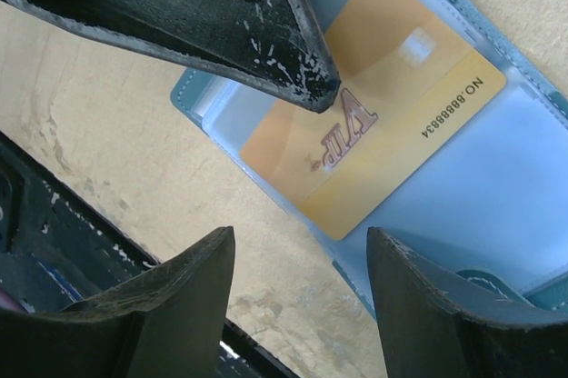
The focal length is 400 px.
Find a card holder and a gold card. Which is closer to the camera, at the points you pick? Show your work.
Card holder: at (524, 207), depth ≈ 12.3 cm
Gold card: at (334, 157), depth ≈ 14.9 cm
Depths: 12.3 < 14.9
Closer: card holder
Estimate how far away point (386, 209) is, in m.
0.147
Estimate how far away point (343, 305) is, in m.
0.175
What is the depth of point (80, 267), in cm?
27.6
